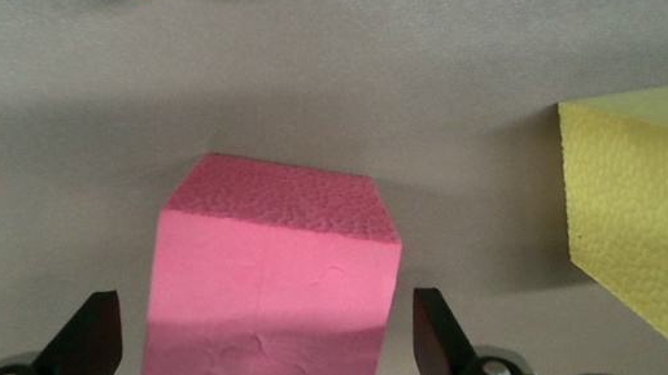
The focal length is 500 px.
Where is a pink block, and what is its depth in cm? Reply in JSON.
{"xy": [275, 262], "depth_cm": 11.8}
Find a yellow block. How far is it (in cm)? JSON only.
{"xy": [636, 147], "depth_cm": 13.3}
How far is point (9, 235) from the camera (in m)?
0.184
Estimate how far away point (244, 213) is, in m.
0.123
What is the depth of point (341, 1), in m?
0.171
